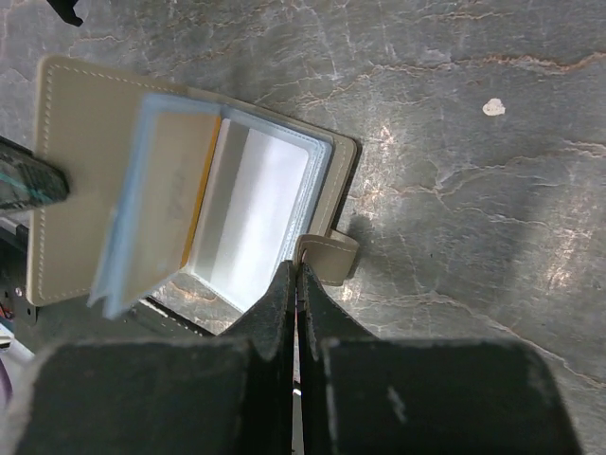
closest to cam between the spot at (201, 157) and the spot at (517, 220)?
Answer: The spot at (517, 220) is closest.
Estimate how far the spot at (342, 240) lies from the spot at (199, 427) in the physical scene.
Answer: Close to 14.5 centimetres.
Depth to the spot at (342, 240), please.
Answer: About 17.1 centimetres.
